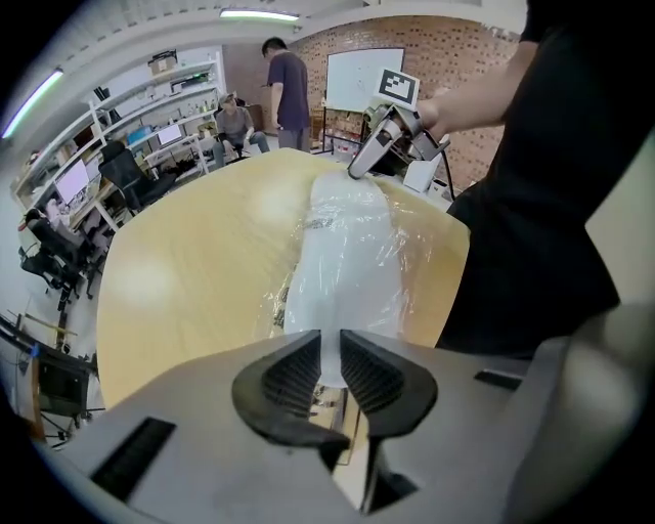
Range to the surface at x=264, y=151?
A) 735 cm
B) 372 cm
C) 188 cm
C

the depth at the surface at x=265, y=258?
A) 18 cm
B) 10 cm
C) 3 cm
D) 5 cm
A

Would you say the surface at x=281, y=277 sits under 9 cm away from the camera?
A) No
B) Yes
A

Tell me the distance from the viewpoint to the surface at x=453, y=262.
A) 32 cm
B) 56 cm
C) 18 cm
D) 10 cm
C

